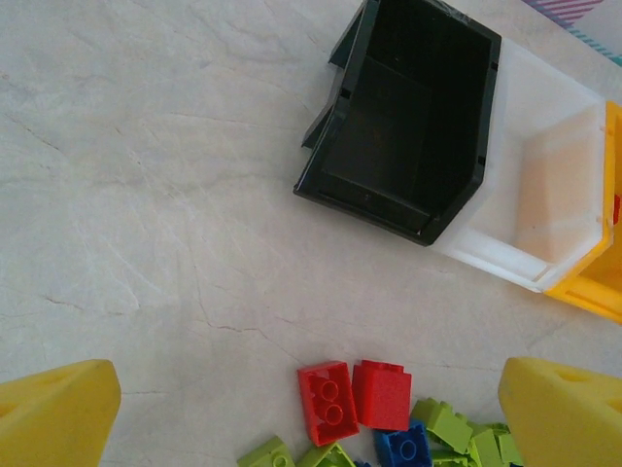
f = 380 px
With the red lego at column 325, row 383 as the goal, is the required motion of the lime green brick at column 450, row 428 to the left or to the right in the image?
=> Left.
Does the red lego at column 325, row 383 measure wider than 2 centimeters? Yes or no?
=> Yes.
With the red lego at column 325, row 383 as the fixed target, is the black container at column 398, row 136 moved down or up in the image?
=> Down.
If you start at the lime green brick at column 450, row 428 and move toward the black container at column 398, row 136 in the picture, do you go down or up?
=> Up.
If the robot picked up the black container at column 398, row 136, which way would it have to carry it in the image to reach the blue lego at column 398, row 448, down or up?
=> Down.
